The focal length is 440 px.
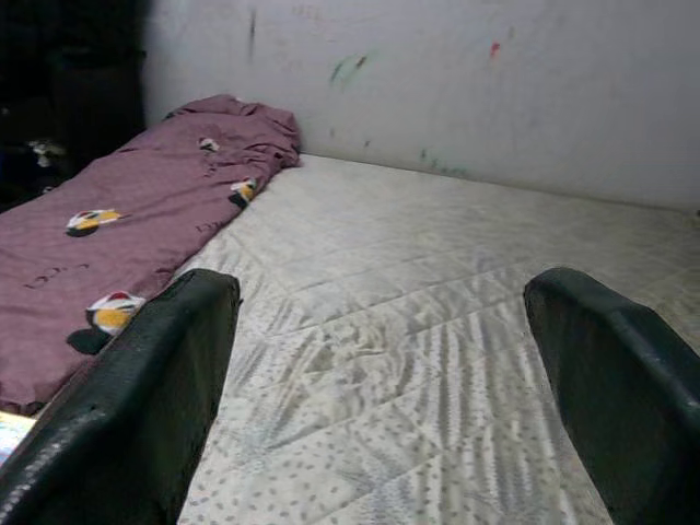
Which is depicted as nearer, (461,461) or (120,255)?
(461,461)

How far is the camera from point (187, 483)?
76mm

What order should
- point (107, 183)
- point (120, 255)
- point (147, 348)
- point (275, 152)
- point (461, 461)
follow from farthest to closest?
point (275, 152) > point (107, 183) > point (120, 255) > point (461, 461) > point (147, 348)

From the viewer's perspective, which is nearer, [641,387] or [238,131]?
[641,387]

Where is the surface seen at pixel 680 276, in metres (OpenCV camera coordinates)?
(0.731, 0.039, 0.985)

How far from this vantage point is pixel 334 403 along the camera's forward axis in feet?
1.901

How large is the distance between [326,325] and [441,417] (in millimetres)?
232

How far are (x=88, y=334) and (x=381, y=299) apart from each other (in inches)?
17.97

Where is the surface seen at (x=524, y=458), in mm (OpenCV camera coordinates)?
(208, 240, 533)

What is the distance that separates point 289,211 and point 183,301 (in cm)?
101.6

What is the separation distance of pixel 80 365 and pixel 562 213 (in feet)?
3.859

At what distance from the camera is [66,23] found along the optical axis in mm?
1081

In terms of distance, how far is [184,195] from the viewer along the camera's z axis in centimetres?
102.9

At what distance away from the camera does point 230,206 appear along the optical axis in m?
1.028

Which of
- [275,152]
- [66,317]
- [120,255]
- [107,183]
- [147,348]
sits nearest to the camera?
[147,348]

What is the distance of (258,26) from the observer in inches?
52.65

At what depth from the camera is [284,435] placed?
52.9 cm

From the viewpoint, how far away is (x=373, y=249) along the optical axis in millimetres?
948

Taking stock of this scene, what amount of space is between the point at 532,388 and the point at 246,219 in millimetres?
685

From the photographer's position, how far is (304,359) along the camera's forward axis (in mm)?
645

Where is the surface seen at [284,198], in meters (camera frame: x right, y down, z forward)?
(-0.167, -0.153, 1.140)

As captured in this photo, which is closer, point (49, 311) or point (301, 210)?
point (49, 311)

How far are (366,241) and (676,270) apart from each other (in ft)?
2.302
